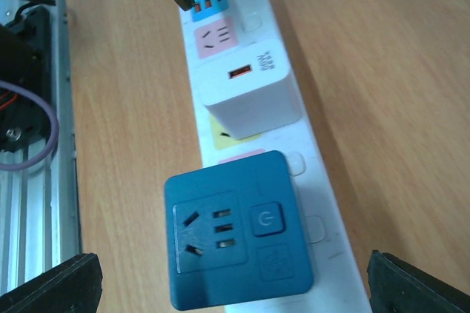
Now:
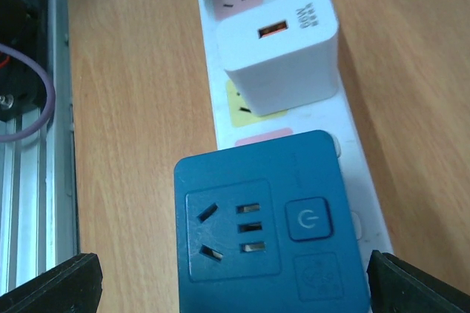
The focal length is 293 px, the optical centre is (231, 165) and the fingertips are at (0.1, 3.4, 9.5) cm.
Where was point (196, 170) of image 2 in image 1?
[180, 186]
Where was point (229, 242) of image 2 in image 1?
[208, 240]
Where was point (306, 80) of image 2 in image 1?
[271, 109]
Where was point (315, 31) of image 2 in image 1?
[272, 73]
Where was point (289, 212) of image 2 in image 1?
[252, 215]
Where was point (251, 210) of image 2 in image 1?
[224, 215]
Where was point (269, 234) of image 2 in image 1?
[237, 232]
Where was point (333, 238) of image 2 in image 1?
[285, 232]
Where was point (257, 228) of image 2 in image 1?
[229, 228]
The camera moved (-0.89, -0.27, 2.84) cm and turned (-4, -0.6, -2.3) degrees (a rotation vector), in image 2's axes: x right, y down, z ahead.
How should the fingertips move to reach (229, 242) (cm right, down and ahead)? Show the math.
Same point in image 1: (208, 240)
Lens distortion: small
Without the rotation = (208, 240) rotated by (4, 0.6, 2.3) degrees = (209, 218)
Disparity in y = 218 - 242 = -24 px
Pixels from centre = 218 - 165 = 53 px
Depth = (focal length * move down - pixels from centre * move ahead) / disparity = (293 * (-0.27) - 53 * 2.84) / (-24) = (-79.11 - 150.52) / (-24) = -229.63 / (-24) = 9.6 cm
Right of the camera = (x - centre x) * depth / focal length = (229 - 231) * 9.6 / 293 = -0.1 cm
Down from the camera = (y - centre y) * depth / focal length = (242 - 165) * 9.6 / 293 = 2.5 cm
From the fingertips = (right, down, depth) - fingertips = (-0.1, 2.5, 9.6) - (0.1, 3.4, 9.5) = (-0.2, -0.9, 0.1) cm
Between the fingers? yes
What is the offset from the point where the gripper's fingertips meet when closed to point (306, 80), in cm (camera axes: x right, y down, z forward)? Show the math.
Same point in image 1: (271, 109)
Lens distortion: small
Without the rotation = (271, 109) rotated by (4, 0.6, 2.3) degrees = (277, 89)
Disparity in x = 277 - 306 = -29 px
Pixels from centre = 277 - 231 = 46 px
Depth = (focal length * move right - pixels from centre * move ahead) / disparity = (293 * (-0.89) - 46 * 2.84) / (-29) = (-260.77 - 130.64) / (-29) = -391.41 / (-29) = 13.5 cm
Right of the camera = (x - centre x) * depth / focal length = (306 - 231) * 13.5 / 293 = 3.5 cm
Down from the camera = (y - centre y) * depth / focal length = (80 - 165) * 13.5 / 293 = -3.9 cm
From the fingertips = (right, down, depth) - fingertips = (3.5, -3.9, 13.5) - (0.1, 3.4, 9.5) = (3.4, -7.3, 4.0) cm
Between the fingers? no
